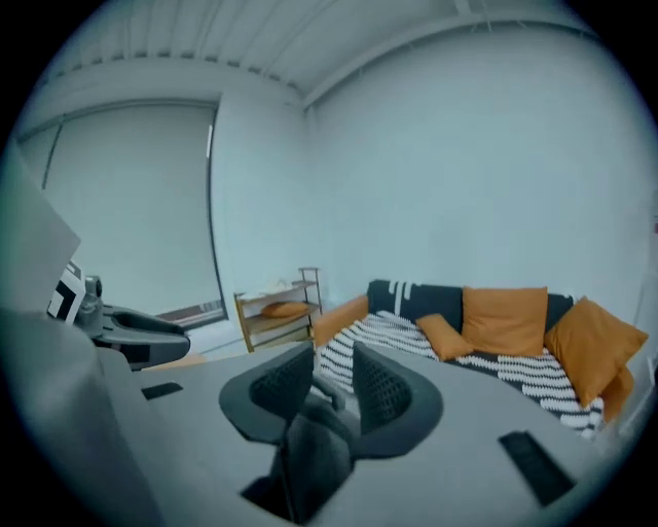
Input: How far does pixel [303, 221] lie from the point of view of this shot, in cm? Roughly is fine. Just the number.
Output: 197
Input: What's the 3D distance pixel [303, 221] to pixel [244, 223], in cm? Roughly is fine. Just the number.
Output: 74
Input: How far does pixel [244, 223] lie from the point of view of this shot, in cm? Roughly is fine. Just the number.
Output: 151
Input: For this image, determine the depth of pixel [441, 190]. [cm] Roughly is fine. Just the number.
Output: 105
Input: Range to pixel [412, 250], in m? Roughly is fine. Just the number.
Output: 1.30
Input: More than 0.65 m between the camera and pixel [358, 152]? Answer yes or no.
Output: yes
